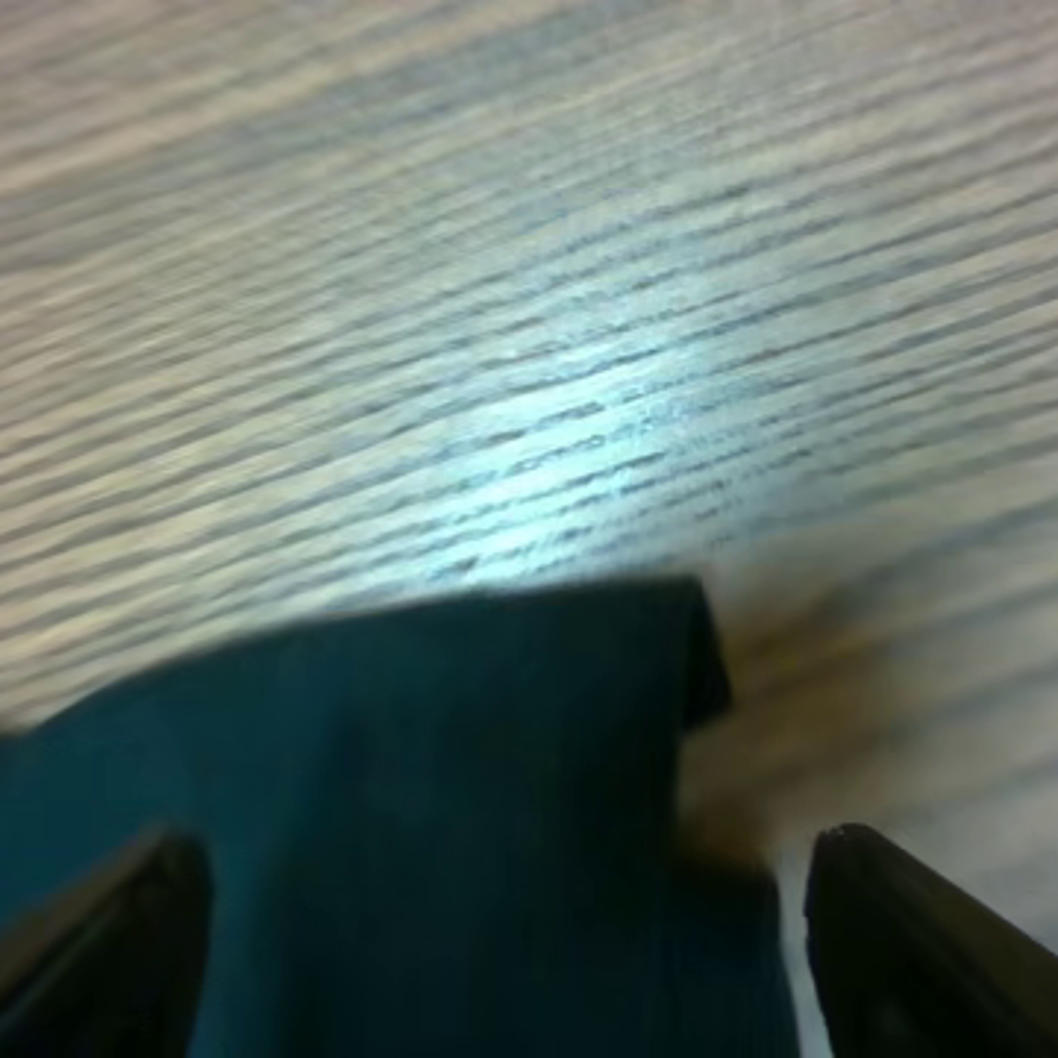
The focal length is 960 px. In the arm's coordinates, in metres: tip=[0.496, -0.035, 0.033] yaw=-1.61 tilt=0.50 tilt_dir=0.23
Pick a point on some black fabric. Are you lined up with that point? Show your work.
Black fabric: at (412, 759)
Where the gripper would land: (545, 788)
Error right in the picture ≈ -0.019 m
Error up in the picture ≈ 0.003 m
Picture right, in the arm's axes = (cos(yaw), sin(yaw)) = (cos(-1.61), sin(-1.61)) = (-0.039, -0.999)
Picture up, in the arm's axes = (-sin(yaw), cos(yaw)) = (0.999, -0.039)
Move = error right × picture right + error up × picture up = -0.019 × (-0.039, -0.999) + 0.003 × (0.999, -0.039) = (0.004, 0.019) m
Goal = tip + move = (0.496, -0.035) + (0.004, 0.019) = (0.500, -0.016) m
Distance to move = √(0.004² + 0.019²) = 0.019 m
Lined up (within 0.02 m)? 0.019 < 0.02, so yes
